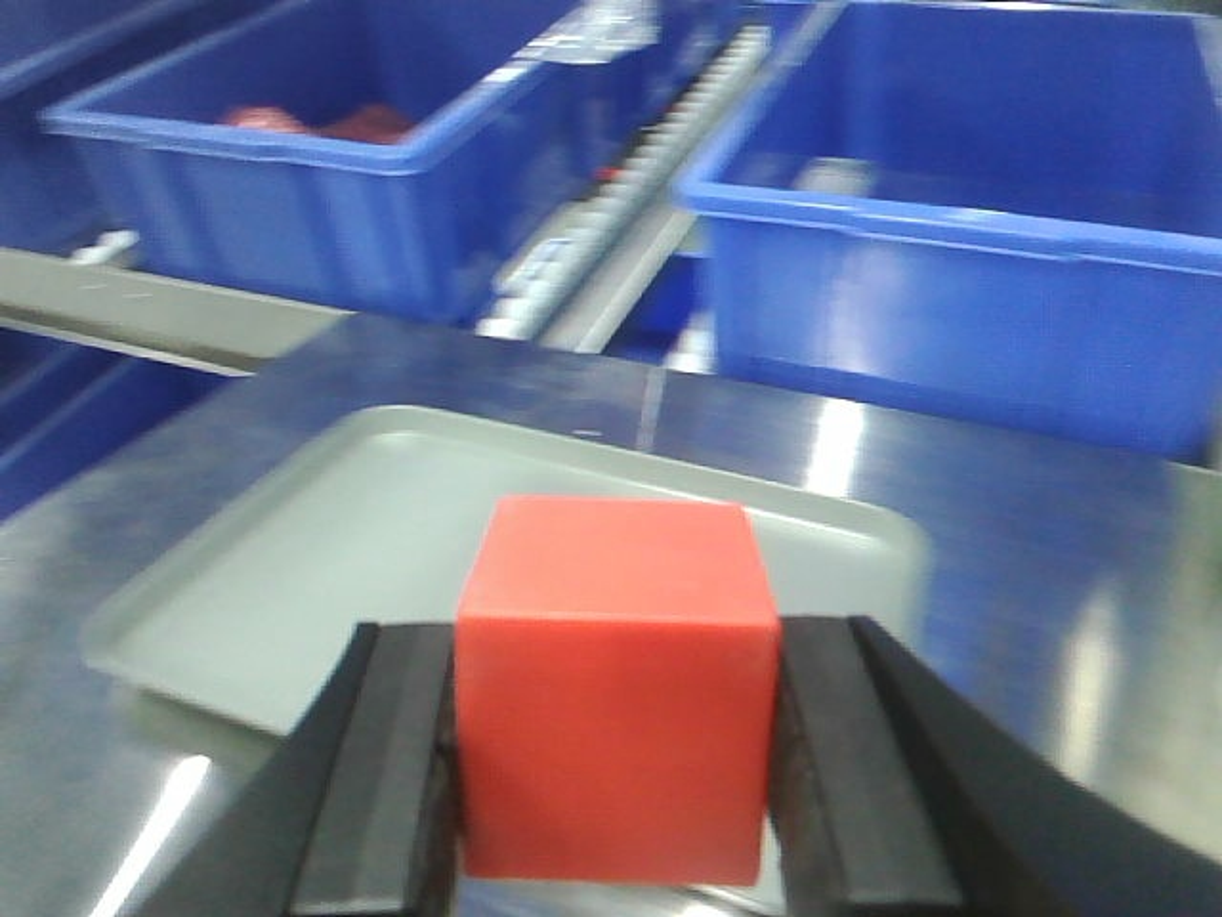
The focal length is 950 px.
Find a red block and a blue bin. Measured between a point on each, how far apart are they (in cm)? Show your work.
Red block: pixel (617, 648), depth: about 10.0 cm
Blue bin: pixel (1016, 276), depth: about 55.7 cm
Difference across the image: about 26.0 cm
Depth difference = 55.7 - 10.0 = 45.7 cm
Total distance = sqrt(difference across the image^2 + depth difference^2) = sqrt(26.0^2 + 45.7^2) = 52.6 cm
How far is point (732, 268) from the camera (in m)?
0.624
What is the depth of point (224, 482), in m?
0.563
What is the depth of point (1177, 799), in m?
0.371
